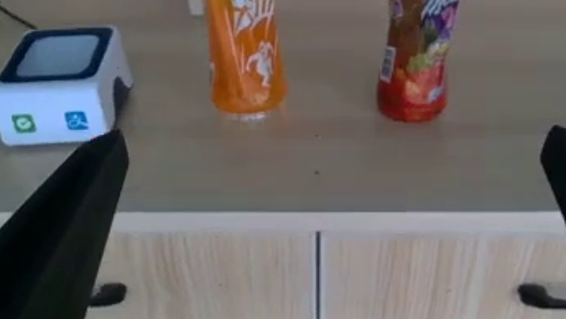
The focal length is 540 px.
1. How much distance lies between pixel (318, 46) and pixel (359, 135), point to point? Measure in centimeters. Round it.
That's roughly 16 cm.
2. How far into the scene is pixel (359, 135), counting from the camera? Measure in centimeters. Round it.
Somewhere near 42 cm.
3. What is the distance between the camera and pixel (32, 94)? Measure in centimeters. Round it.
39 cm.
